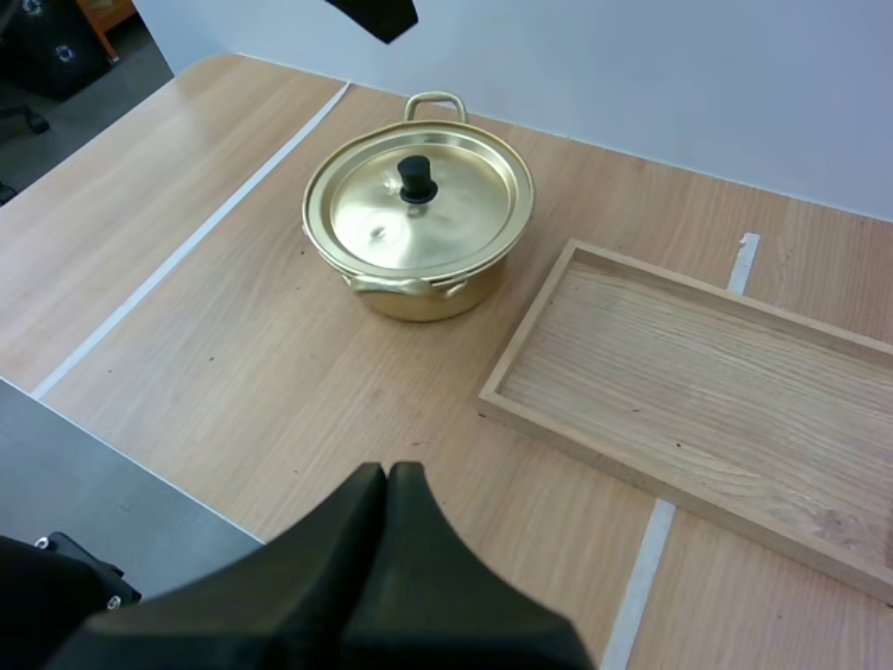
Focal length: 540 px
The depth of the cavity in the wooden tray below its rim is 16 mm.
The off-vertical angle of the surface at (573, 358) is 90°.
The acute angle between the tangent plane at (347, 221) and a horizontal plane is 9°.
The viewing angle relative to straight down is 35°.
